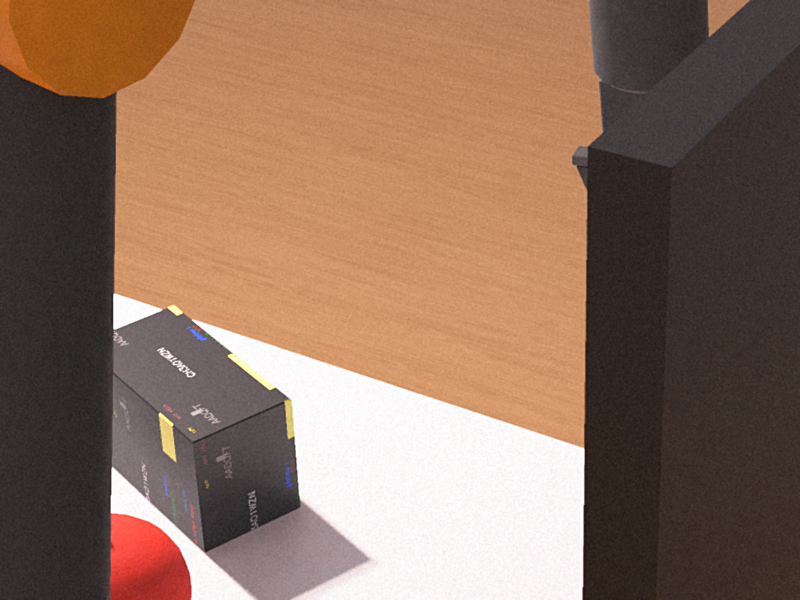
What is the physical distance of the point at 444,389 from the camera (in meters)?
2.619

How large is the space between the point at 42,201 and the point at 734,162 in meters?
0.307

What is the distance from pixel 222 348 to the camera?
3.883 feet

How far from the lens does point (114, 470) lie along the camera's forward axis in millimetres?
1216

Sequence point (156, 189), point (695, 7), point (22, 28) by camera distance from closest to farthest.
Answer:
point (22, 28), point (695, 7), point (156, 189)

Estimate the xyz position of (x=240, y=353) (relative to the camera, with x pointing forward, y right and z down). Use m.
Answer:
(1.313, -0.099, 0.033)

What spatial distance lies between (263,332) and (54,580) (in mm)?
1959

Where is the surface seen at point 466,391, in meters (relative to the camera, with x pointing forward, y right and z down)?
(2.613, 0.082, 0.113)

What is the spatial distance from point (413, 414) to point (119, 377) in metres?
0.186

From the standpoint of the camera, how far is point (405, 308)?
277.7 cm

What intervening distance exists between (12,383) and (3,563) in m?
0.075

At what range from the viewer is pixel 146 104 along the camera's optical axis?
3.297 metres

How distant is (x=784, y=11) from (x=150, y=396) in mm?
687

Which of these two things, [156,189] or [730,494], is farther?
[156,189]

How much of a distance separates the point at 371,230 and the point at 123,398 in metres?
1.791

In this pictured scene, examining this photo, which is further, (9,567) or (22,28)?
(9,567)

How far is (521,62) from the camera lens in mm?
3372

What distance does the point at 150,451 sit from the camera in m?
1.162

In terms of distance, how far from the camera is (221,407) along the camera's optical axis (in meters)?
1.136

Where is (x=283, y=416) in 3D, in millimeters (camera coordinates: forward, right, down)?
(1142, -63, 63)

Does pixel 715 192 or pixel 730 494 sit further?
pixel 730 494

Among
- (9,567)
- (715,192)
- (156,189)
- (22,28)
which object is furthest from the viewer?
(156,189)

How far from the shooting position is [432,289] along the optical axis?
9.232 feet
